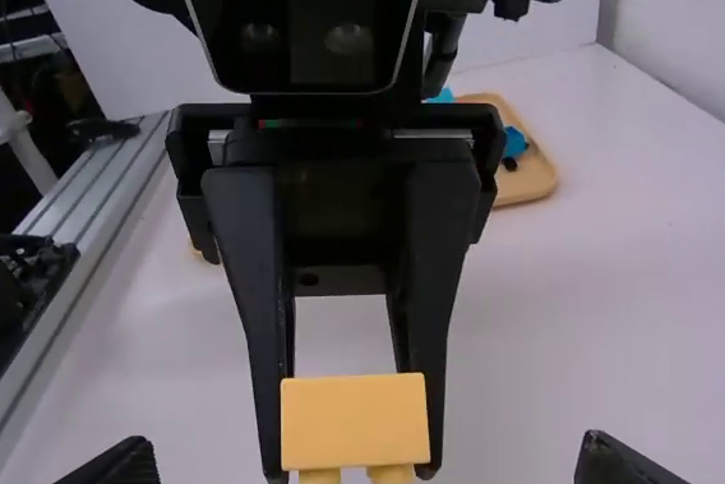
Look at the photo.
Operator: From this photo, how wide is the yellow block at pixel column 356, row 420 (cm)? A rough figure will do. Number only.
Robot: 2
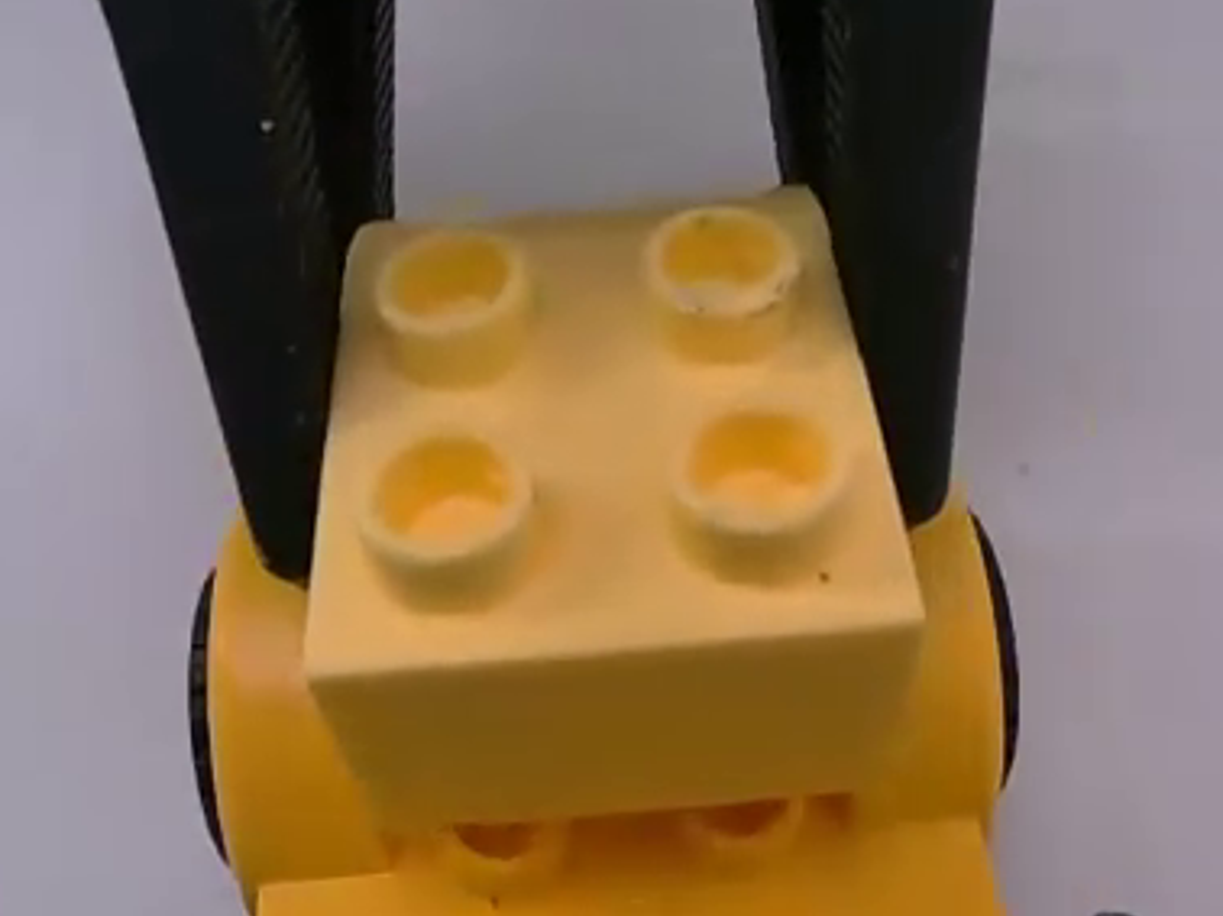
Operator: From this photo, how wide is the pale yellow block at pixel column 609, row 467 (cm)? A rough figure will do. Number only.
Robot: 3
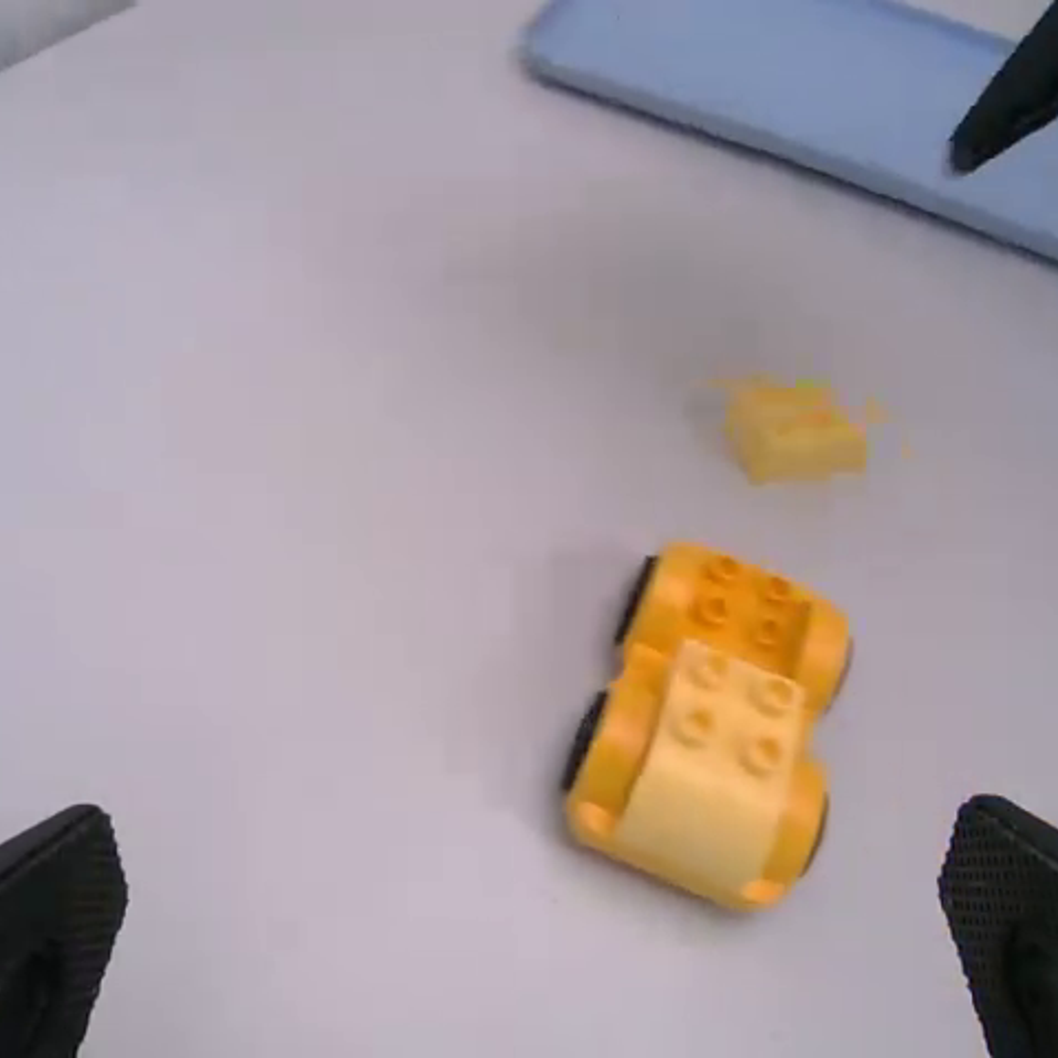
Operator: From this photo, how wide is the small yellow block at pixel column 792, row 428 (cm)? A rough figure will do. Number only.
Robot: 5
